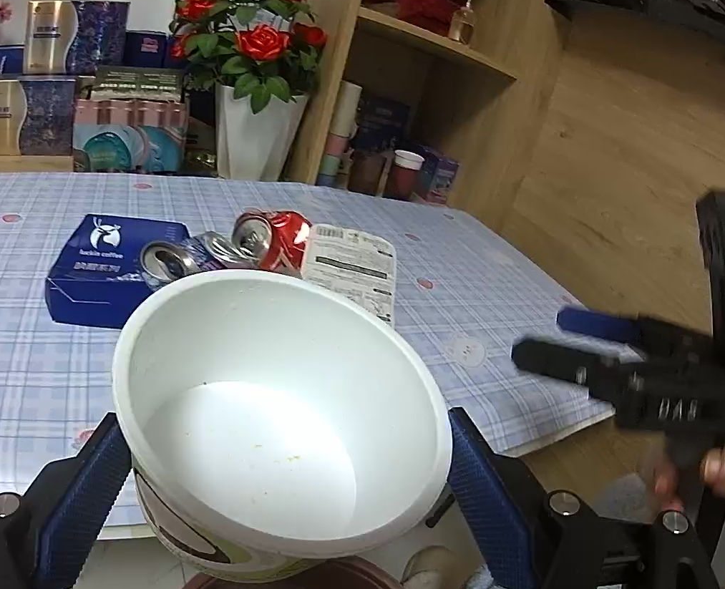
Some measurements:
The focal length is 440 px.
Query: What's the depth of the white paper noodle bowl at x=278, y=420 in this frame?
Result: Maybe 13.7 centimeters.
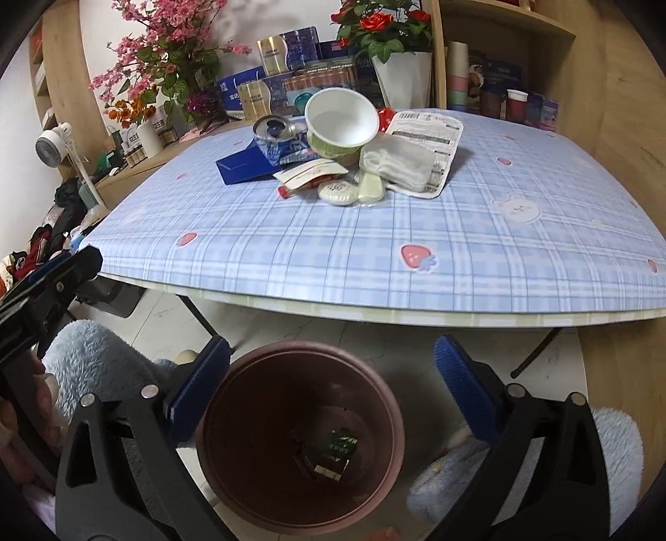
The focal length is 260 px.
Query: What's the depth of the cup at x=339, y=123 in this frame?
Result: Maybe 26.8 centimeters.
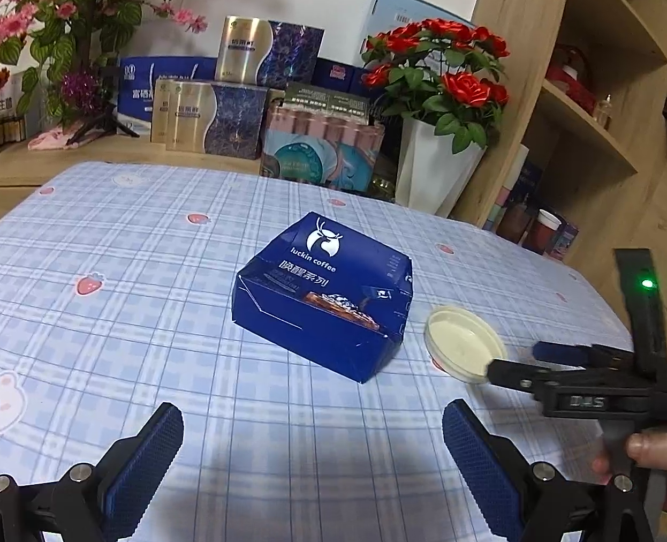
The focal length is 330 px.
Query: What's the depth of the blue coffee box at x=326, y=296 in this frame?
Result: Maybe 27.7 centimeters.
